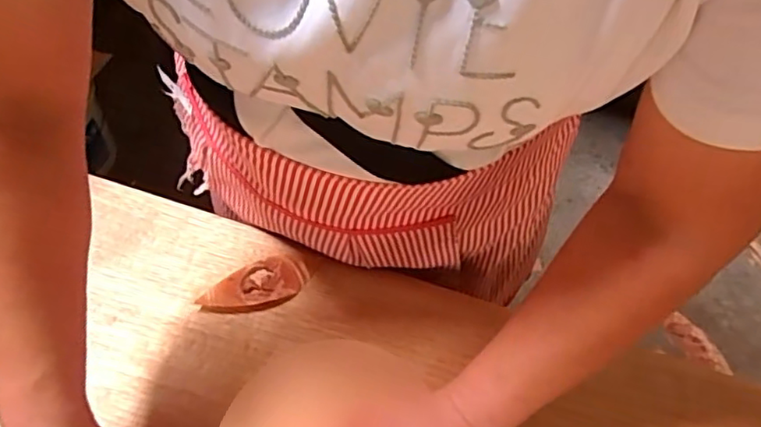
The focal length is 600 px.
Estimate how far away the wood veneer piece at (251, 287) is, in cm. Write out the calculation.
Edges: (202, 310), (305, 265)
Real size ~ 9.8 cm
Size in the image = sqrt((305 - 202)**2 + (310 - 265)**2) = 112 px
Depth = focal length * real size / size in the image = 600 * 9.8 / 112 = 52.5 cm
